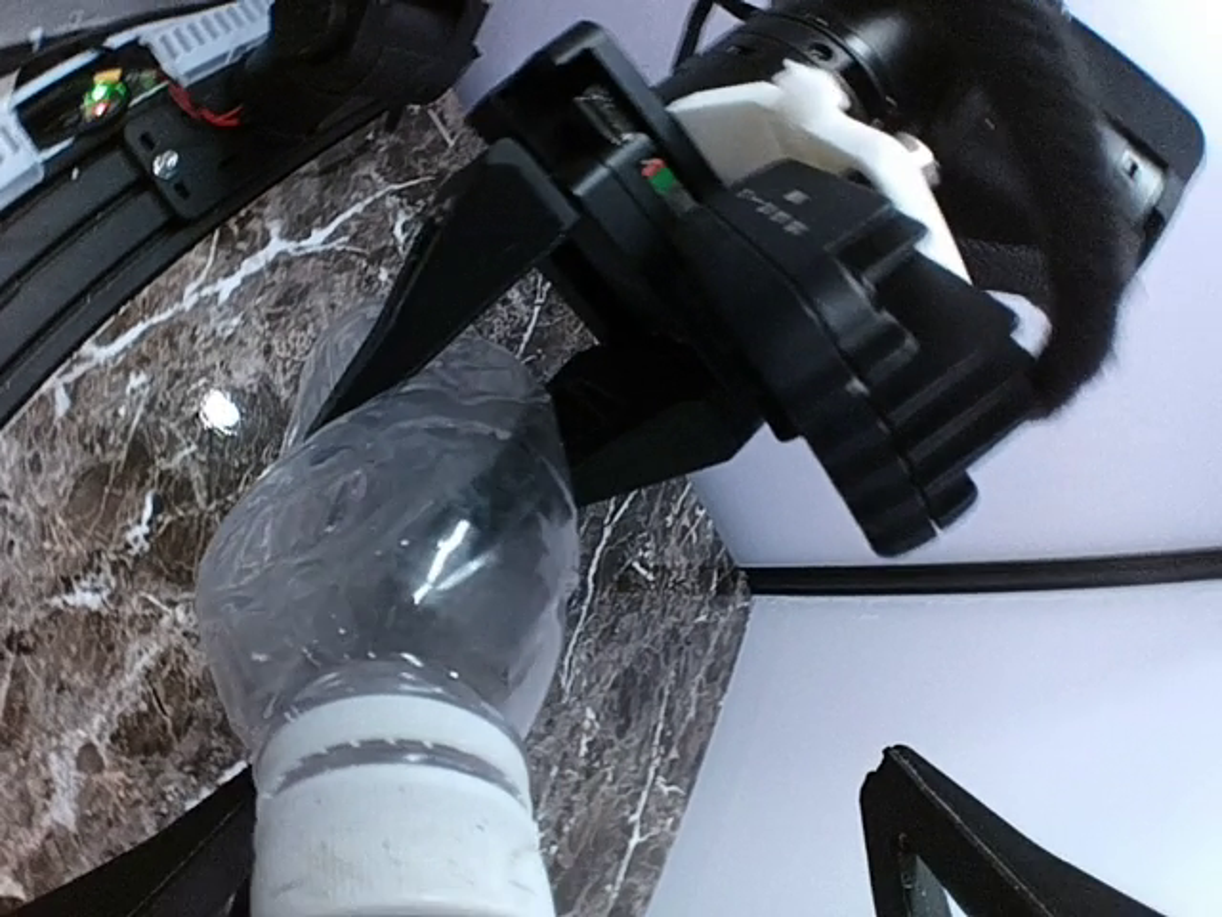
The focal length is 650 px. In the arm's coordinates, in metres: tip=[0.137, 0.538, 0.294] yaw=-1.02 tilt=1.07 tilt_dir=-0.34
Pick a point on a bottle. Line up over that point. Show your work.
Bottle: pixel (388, 577)
Spot straight below the gripper: (122, 616)
Offset right in the image: about -0.023 m (measured parallel to the ground, though from here the point appears right of the landing spot)
Offset up in the image: about 0.034 m
Image right, in the arm's axes = (cos(yaw), sin(yaw)) = (cos(-1.02), sin(-1.02)) = (0.523, -0.852)
Image up, in the arm's axes = (-sin(yaw), cos(yaw)) = (0.852, 0.523)
Move = offset right * image right + offset up * image up = -0.023 * (0.523, -0.852) + 0.034 * (0.852, 0.523) = (0.017, 0.037) m
New position = tip + move = (0.137, 0.538) + (0.017, 0.037) = (0.154, 0.575) m
Length of the move = sqrt(0.017^2 + 0.037^2) = 0.041 m
Lined up already (within 0.02 m)? 0.041 >= 0.02, so no
